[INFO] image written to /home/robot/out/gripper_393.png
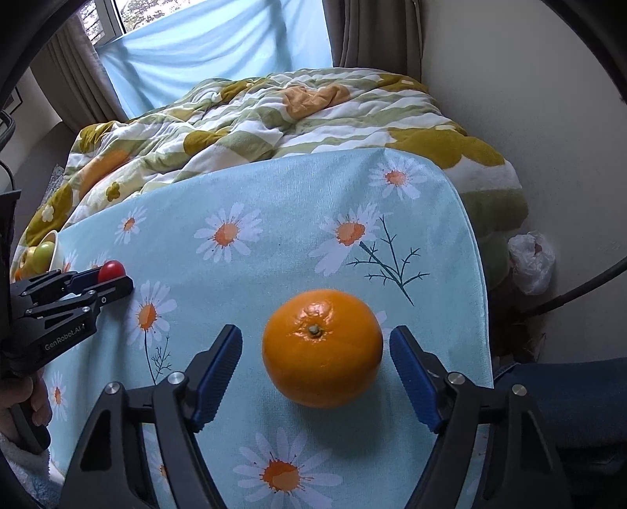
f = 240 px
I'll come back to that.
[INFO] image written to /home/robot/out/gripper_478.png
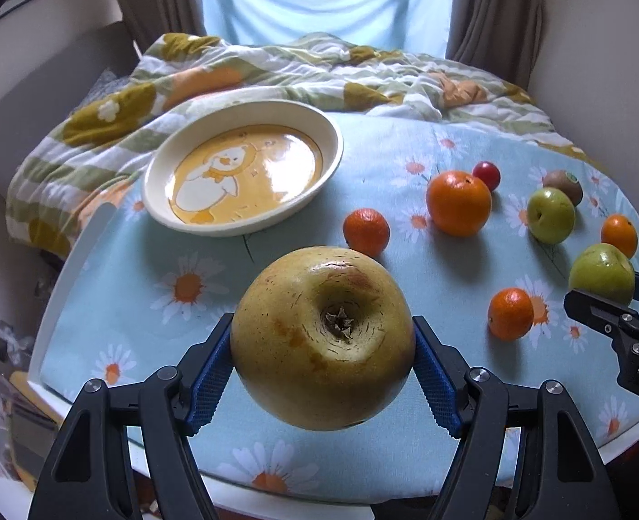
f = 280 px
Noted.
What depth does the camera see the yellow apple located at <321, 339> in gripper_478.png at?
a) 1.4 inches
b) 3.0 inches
b) 3.0 inches
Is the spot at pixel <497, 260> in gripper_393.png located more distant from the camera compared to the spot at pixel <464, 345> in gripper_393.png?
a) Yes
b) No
a) Yes
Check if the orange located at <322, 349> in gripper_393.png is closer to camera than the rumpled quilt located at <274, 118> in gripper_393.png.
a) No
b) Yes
b) Yes
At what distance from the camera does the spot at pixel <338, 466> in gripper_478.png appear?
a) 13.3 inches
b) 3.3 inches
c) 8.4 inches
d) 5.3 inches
d) 5.3 inches
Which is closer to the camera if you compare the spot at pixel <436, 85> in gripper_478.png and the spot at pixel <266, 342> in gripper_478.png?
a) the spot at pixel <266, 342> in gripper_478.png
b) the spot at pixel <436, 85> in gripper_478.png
a) the spot at pixel <266, 342> in gripper_478.png
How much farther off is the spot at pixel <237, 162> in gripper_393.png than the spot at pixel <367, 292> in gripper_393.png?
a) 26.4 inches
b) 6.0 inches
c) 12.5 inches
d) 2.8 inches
c) 12.5 inches
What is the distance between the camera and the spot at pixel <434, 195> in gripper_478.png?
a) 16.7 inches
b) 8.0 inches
b) 8.0 inches
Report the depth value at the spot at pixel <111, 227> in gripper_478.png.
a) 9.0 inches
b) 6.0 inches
a) 9.0 inches
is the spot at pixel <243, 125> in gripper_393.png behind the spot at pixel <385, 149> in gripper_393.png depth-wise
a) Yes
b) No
a) Yes
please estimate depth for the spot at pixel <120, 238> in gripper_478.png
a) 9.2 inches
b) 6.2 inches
a) 9.2 inches
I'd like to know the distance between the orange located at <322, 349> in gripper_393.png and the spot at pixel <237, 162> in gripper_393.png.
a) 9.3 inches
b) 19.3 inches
b) 19.3 inches
